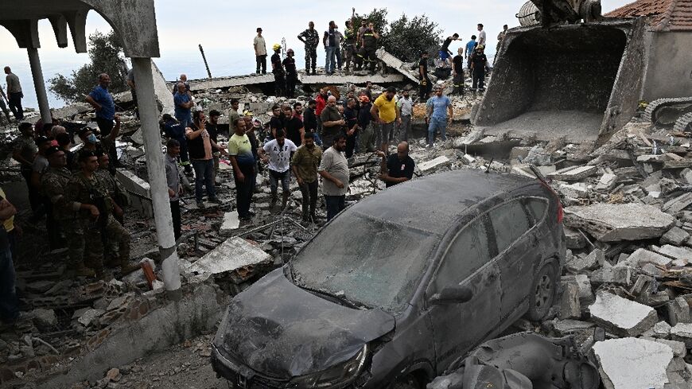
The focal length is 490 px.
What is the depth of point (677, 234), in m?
6.246
